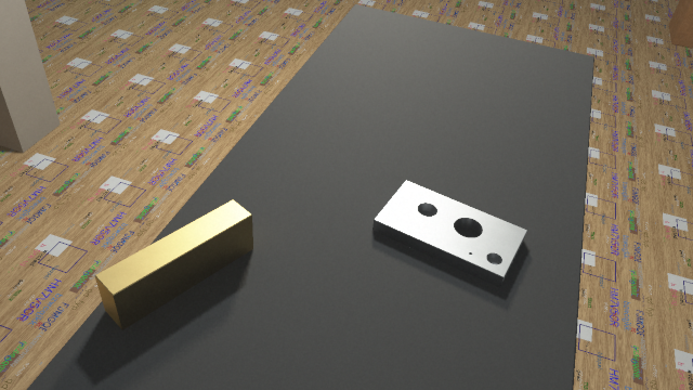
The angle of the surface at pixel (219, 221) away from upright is 90°.
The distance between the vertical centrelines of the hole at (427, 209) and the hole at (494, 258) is 11 cm.
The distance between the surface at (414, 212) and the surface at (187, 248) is 29 cm.
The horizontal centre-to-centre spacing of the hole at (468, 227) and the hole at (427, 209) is 6 cm.
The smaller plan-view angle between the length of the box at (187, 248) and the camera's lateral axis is 46°.
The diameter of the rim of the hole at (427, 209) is 3 cm.
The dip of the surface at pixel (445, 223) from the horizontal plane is 0°.
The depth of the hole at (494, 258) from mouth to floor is 1 cm.
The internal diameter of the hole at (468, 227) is 4 cm.
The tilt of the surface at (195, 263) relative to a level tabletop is 90°.
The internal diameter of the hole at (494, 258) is 2 cm.
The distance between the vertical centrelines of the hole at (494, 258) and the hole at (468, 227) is 6 cm.
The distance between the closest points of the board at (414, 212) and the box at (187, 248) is 15 cm.
